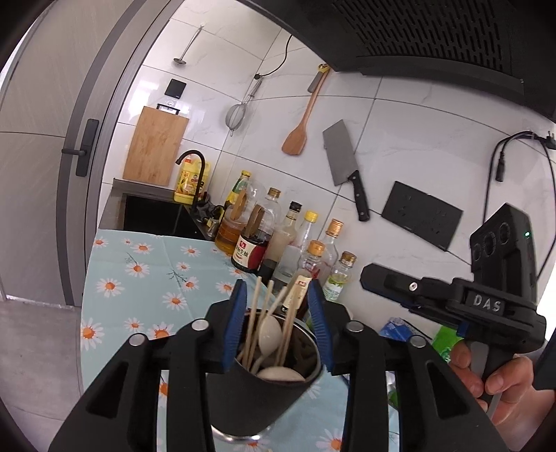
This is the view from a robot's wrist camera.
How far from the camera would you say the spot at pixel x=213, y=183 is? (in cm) 110.1 cm.
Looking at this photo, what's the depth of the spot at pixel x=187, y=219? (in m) 0.932 m.
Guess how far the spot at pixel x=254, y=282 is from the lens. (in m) 0.605 m.
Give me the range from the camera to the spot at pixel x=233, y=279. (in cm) 57.1 cm.
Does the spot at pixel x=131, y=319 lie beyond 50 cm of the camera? No.
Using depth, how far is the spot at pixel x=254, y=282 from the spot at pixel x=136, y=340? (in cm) 55.2 cm.
